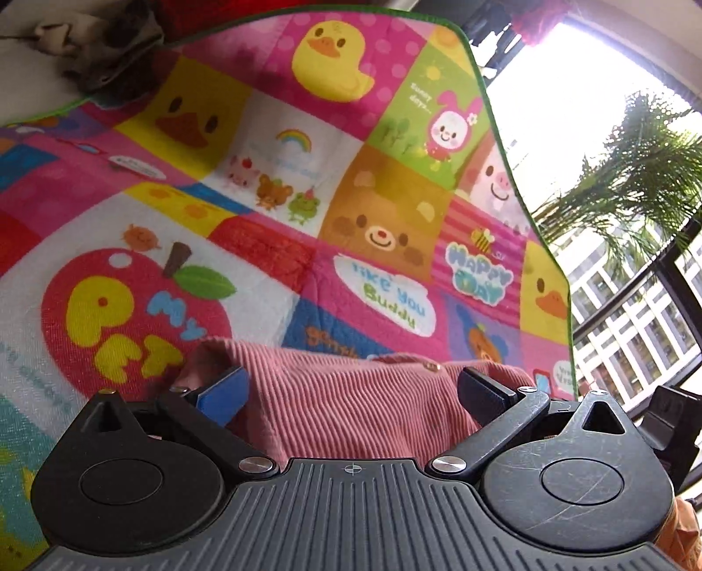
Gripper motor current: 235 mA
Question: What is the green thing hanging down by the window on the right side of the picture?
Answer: It is a plant with long, thin green leaves.

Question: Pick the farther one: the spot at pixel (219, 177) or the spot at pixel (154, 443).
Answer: The spot at pixel (219, 177).

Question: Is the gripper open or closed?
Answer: It is open.

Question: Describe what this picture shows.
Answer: A black gripper with its jaws apart is in front of a pink ribbed cloth and a bright mat covered in cartoon animals, with a leafy plant and a large window on the right.

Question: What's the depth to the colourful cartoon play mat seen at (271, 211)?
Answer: Roughly 46.7 cm.

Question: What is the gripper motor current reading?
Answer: The gripper motor current is 235 mA.

